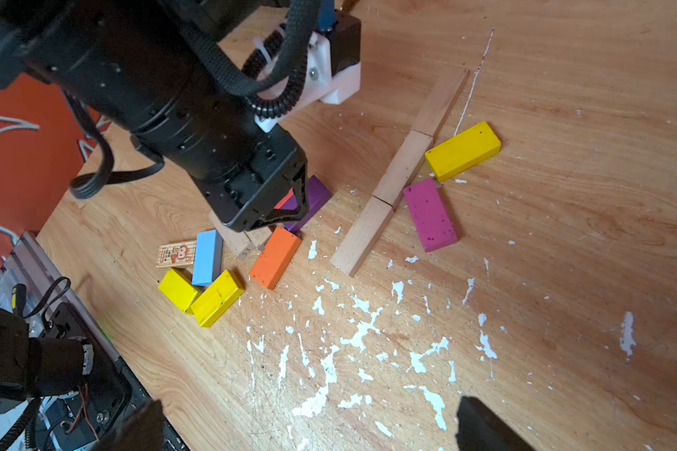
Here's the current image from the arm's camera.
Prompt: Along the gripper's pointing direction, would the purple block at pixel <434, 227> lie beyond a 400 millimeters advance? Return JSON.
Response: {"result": false}

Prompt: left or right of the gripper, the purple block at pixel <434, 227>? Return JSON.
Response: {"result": "right"}

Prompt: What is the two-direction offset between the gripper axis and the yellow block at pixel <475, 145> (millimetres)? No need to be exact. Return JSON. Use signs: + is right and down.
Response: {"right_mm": 151, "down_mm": -28}

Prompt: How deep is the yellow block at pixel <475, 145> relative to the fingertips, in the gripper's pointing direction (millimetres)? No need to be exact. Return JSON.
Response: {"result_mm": 237}

